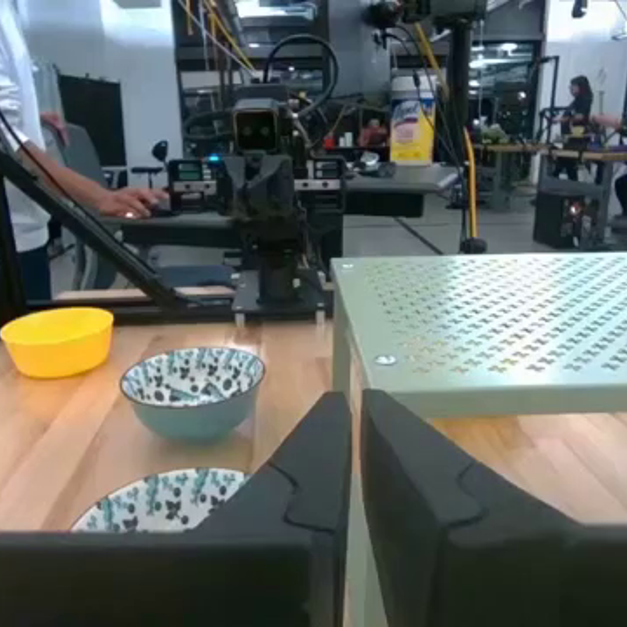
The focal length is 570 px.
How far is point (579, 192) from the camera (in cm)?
494.6
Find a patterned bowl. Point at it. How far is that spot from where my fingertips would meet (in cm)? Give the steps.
Where the fingertips would meet: pixel (358, 413), depth ≈ 10.9 cm
Patterned bowl: pixel (190, 389), depth ≈ 52.0 cm
Forward = object depth − fingertip depth = 52.0 − 10.9 = 41.1 cm
Right of the fingertips ≈ -11.4 cm
Down from the fingertips ≈ 4.8 cm
Total distance = √(forward² + right² + down²) = √(41.1² + (-11.4)² + 4.8²) = 42.9 cm
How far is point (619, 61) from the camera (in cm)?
505.4
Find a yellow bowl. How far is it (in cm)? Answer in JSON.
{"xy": [74, 342], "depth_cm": 59.3}
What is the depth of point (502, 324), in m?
0.291
